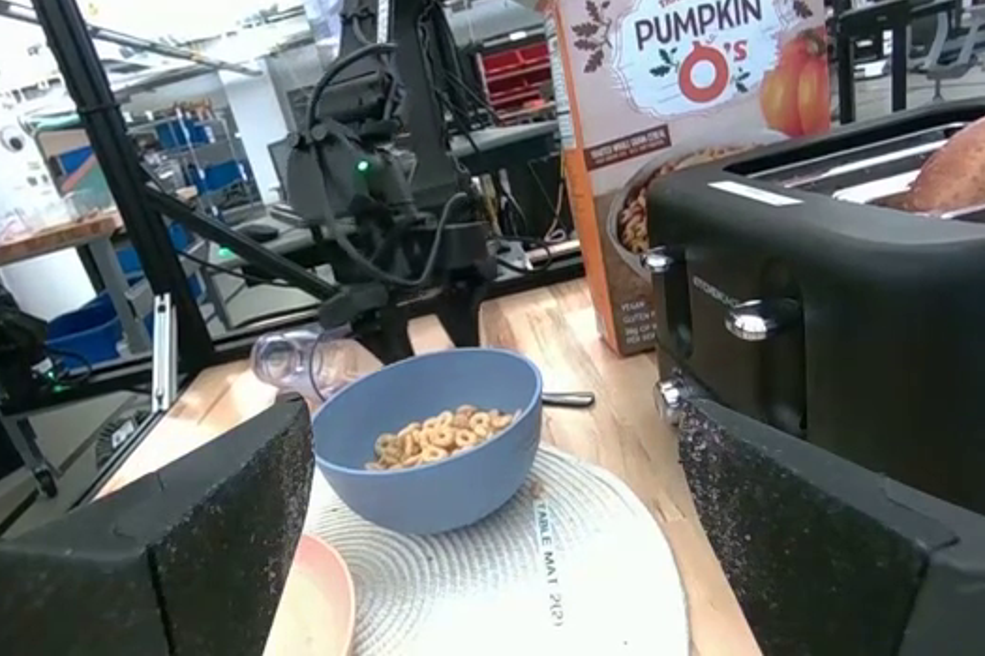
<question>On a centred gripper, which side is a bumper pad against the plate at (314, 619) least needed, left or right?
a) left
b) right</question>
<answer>b)</answer>
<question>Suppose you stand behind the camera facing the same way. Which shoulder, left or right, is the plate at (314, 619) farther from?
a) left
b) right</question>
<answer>b)</answer>
